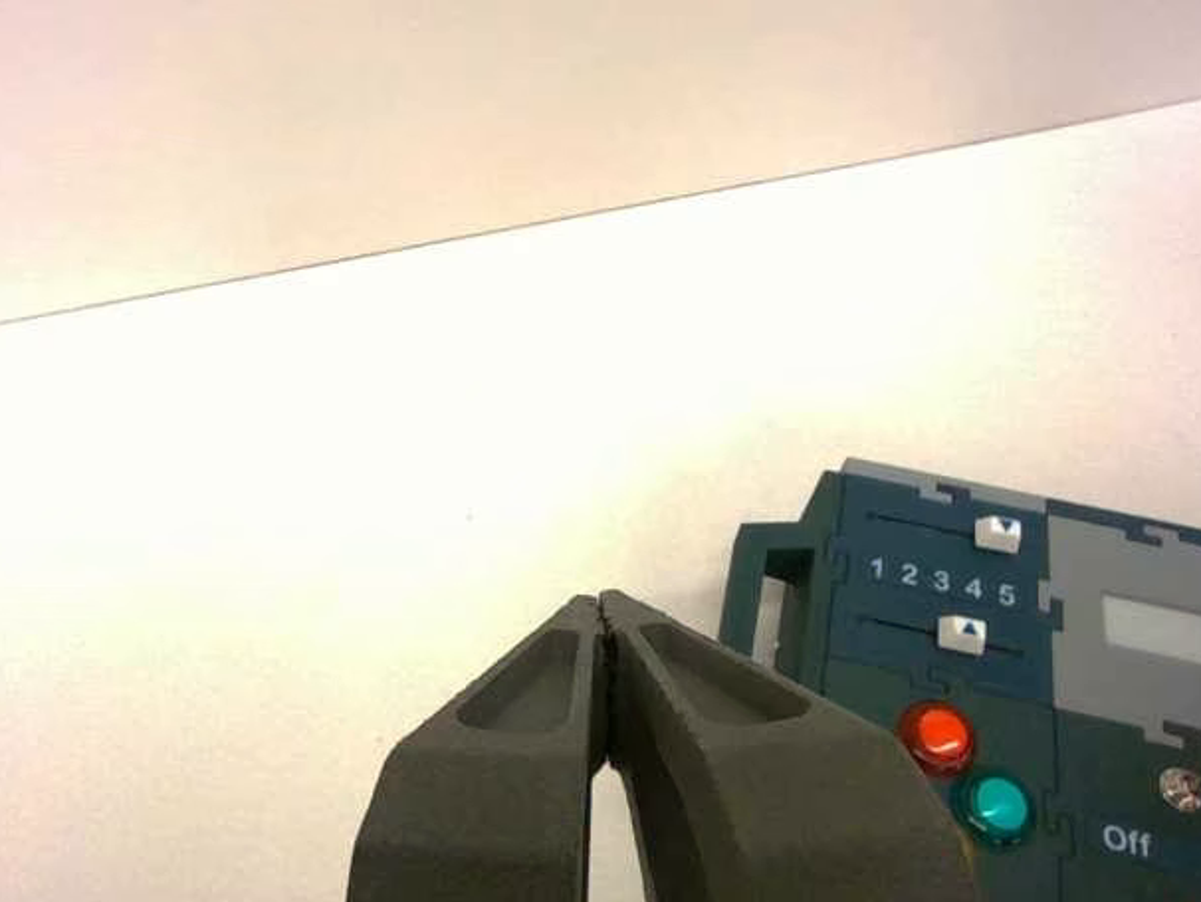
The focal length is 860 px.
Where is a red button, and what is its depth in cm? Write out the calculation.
Pixel: (932, 728)
Edge pixels: (936, 702), (936, 774)
Size in the image = 774 - 702 = 72 px
True size ≈ 2.9 cm
Distance from the camera = focal length × true size / size in the image = 860 × 2.9 / 72 = 34.6 cm
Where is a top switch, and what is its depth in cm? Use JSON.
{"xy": [997, 526], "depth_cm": 40.8}
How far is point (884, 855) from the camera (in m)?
0.070
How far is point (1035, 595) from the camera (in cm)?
40.3
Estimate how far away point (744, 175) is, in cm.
65.9
